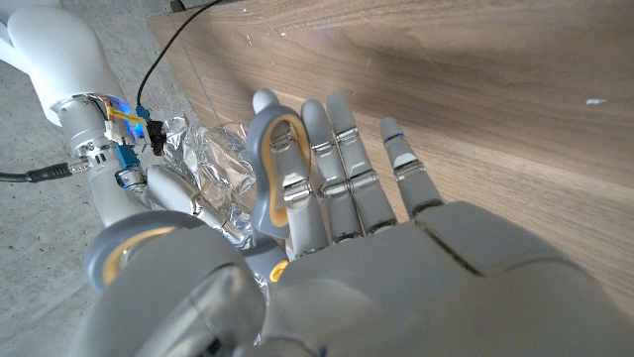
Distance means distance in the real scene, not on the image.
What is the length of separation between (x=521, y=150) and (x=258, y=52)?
1.057ft

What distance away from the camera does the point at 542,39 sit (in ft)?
0.409

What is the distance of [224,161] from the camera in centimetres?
29.3

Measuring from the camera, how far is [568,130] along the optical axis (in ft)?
0.449

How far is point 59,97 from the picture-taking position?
235 millimetres

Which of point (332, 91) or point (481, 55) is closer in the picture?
point (481, 55)

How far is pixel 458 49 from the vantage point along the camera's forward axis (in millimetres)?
154

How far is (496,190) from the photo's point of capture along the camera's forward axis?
0.187 metres

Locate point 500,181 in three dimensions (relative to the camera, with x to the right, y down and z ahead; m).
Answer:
(0.154, -0.002, 0.181)

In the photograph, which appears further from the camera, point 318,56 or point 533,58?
point 318,56

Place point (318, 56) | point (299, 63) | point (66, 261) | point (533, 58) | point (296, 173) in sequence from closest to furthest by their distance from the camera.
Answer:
1. point (296, 173)
2. point (533, 58)
3. point (318, 56)
4. point (299, 63)
5. point (66, 261)

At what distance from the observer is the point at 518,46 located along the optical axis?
0.436 ft

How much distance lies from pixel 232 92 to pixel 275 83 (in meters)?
0.180

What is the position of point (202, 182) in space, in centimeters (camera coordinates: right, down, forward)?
(-13.5, -0.1, 27.3)

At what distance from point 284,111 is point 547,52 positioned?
0.153 metres

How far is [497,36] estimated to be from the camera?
0.137m

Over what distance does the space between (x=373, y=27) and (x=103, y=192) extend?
297mm

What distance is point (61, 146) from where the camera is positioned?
591mm

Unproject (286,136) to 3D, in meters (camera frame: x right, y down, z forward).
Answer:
(-0.013, -0.022, 0.109)

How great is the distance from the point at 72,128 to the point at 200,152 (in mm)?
123

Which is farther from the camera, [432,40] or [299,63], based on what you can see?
[299,63]

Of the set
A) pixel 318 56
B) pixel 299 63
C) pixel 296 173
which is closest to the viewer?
pixel 296 173

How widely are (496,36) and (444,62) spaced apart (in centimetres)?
3.2
